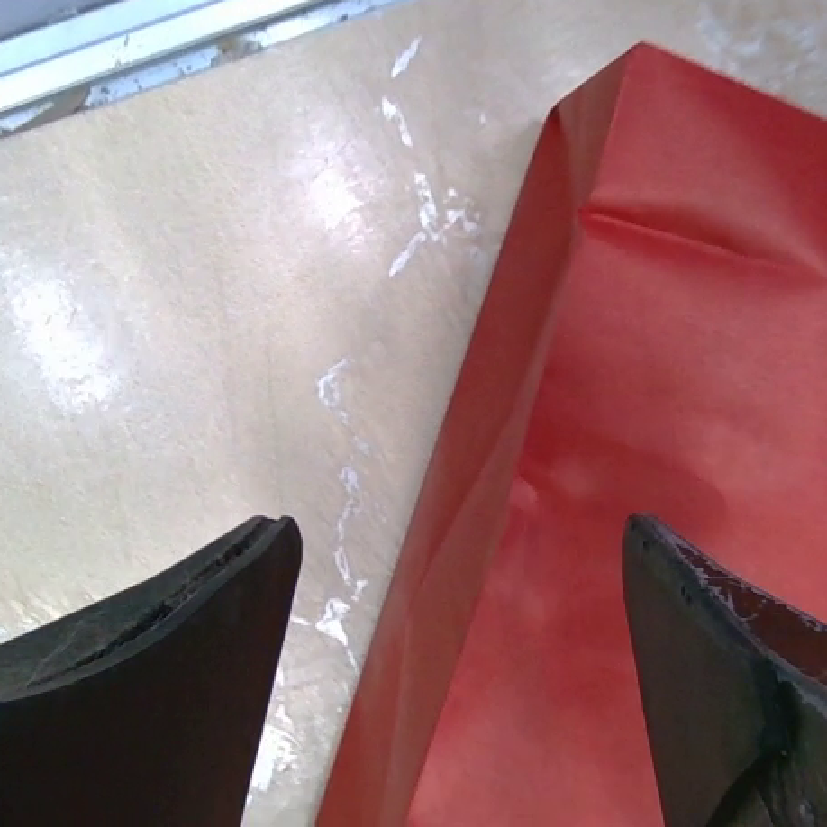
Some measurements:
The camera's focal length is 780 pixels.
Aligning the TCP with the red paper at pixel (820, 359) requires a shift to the right.
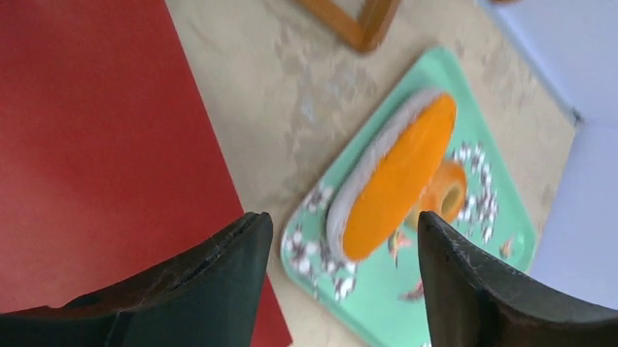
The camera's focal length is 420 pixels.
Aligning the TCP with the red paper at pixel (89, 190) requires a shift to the left.
